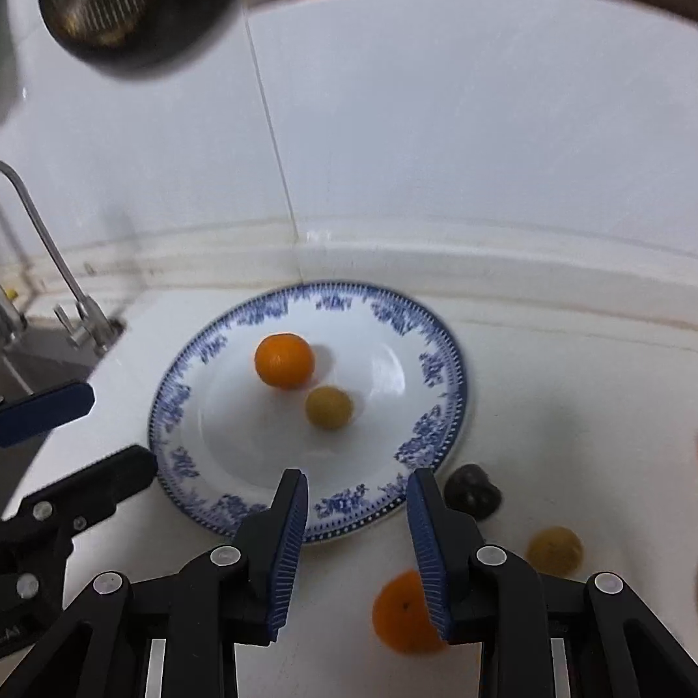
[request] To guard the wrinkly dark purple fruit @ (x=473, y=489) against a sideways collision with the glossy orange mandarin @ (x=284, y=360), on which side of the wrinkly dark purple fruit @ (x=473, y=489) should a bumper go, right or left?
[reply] left
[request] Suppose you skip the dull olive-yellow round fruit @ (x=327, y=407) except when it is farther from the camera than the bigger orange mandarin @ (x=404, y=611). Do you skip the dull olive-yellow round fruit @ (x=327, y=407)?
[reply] no
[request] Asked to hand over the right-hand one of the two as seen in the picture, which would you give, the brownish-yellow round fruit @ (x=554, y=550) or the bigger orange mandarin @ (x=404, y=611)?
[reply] the brownish-yellow round fruit
